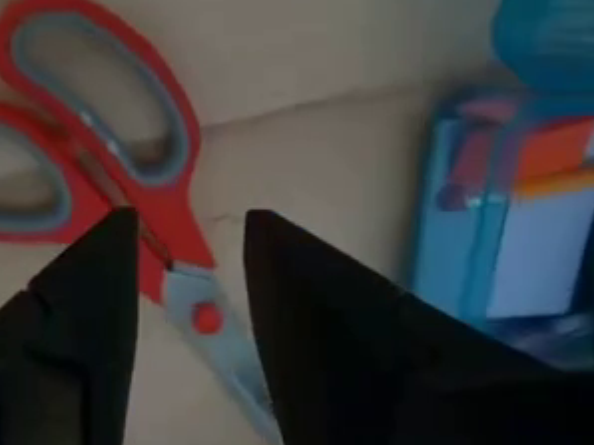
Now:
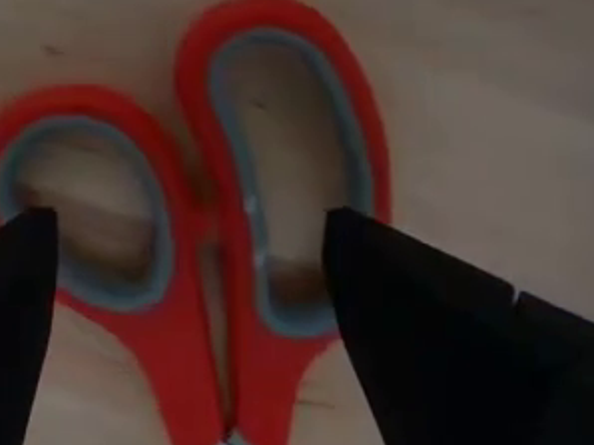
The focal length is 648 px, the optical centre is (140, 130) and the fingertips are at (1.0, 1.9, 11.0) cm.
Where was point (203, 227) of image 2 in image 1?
[73, 149]
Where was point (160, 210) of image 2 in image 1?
[40, 156]
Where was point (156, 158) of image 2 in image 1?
[19, 125]
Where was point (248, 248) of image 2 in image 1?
[102, 145]
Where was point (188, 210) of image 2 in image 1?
[54, 144]
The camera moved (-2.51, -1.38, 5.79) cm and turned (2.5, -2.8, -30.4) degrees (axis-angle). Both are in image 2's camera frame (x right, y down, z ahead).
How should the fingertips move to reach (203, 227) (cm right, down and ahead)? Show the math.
Same point in image 1: (73, 149)
Lens distortion: small
With the camera's turn undone = (73, 149) rotated by (-2.5, 2.8, 30.4) degrees = (96, 148)
Disparity in x = 96 - 203 = -107 px
Pixels from centre = 96 - 140 = -44 px
Depth = (focal length × move right - pixels from centre × move ahead) / disparity = (648 × (-2.51) - (-44) × 5.79) / (-107) = (-1626.48 - (-254.76)) / (-107) = -1371.72 / (-107) = 12.8 cm
Right of the camera = (x - centre x) × depth / focal length = (203 - 140) × 12.8 / 648 = 1.2 cm
Down from the camera = (y - centre y) × depth / focal length = (227 - 130) × 12.8 / 648 = 1.9 cm
Offset = (right, down, depth) - fingertips = (1.2, 1.9, 12.8) - (1.0, 1.9, 11.0) = (0.2, 0.0, 1.8) cm
Between the fingers? no
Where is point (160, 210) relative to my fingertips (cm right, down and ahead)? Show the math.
Same point in image 1: (40, 156)
Lens distortion: small
With the camera's turn undone = (40, 156) rotated by (-2.5, 2.8, 30.4) degrees = (64, 137)
Disparity in x = 64 - 160 = -96 px
Pixels from centre = 64 - 140 = -76 px
Depth = (focal length × move right - pixels from centre × move ahead) / disparity = (648 × (-2.51) - (-76) × 5.79) / (-96) = (-1626.48 - (-440.04)) / (-96) = -1186.44 / (-96) = 12.4 cm
Right of the camera = (x - centre x) × depth / focal length = (160 - 140) × 12.4 / 648 = 0.4 cm
Down from the camera = (y - centre y) × depth / focal length = (210 - 130) × 12.4 / 648 = 1.5 cm
Offset = (right, down, depth) - fingertips = (0.4, 1.5, 12.4) - (1.0, 1.9, 11.0) = (-0.6, -0.4, 1.4) cm
Between the fingers? maybe
